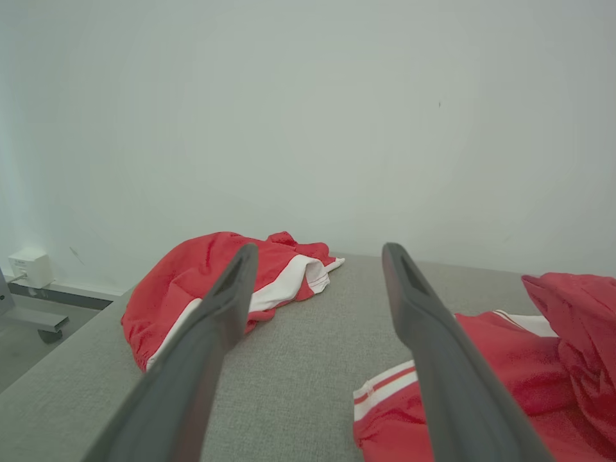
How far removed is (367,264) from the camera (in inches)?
18.49

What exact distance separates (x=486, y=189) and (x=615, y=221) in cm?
25.8

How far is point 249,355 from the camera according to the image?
0.288 m

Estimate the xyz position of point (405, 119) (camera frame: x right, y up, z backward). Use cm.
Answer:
(18.3, 21.0, -58.7)

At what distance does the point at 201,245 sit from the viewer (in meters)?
0.395

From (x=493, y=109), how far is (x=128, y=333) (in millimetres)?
647

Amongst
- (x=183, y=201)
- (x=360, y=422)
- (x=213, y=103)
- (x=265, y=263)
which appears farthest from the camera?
(x=183, y=201)

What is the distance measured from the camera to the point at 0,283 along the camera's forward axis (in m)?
0.727

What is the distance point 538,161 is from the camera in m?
0.564

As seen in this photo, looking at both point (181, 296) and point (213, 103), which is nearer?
point (181, 296)

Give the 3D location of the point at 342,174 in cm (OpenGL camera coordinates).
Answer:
(7.1, 11.4, -63.8)

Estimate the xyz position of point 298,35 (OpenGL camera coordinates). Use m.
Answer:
(-0.018, 0.359, -0.581)

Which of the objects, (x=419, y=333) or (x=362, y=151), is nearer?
(x=419, y=333)

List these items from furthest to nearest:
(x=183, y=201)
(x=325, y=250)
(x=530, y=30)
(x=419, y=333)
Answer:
(x=183, y=201) → (x=530, y=30) → (x=325, y=250) → (x=419, y=333)

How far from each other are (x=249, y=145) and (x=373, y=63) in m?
0.285

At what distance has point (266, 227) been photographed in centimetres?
70.3

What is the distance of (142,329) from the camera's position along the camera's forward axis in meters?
0.266

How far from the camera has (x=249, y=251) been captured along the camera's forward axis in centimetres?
10.2

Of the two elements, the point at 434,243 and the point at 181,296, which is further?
the point at 434,243

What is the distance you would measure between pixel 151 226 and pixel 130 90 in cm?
29.9

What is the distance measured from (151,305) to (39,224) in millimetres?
764

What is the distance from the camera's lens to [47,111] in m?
0.715

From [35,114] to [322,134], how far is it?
2.209ft
